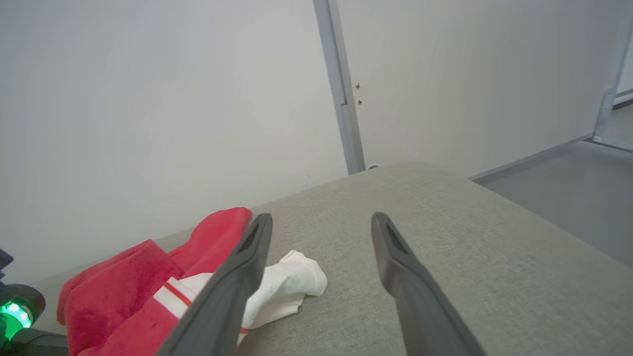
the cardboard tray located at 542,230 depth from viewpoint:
can't see any cardboard tray
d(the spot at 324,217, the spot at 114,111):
45.0 cm
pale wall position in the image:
148,98
